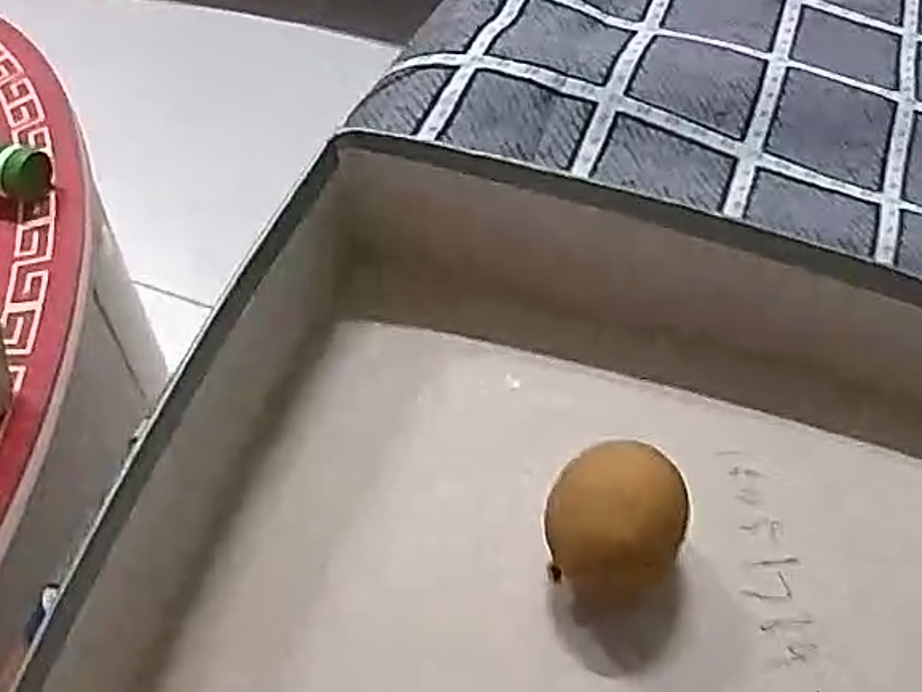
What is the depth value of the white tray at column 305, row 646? Somewhere near 0.17 m.
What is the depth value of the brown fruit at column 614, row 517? Somewhere near 0.16 m.
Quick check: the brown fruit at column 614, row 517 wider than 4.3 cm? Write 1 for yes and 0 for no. 0
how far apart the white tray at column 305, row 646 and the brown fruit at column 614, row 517 ~0.06 m
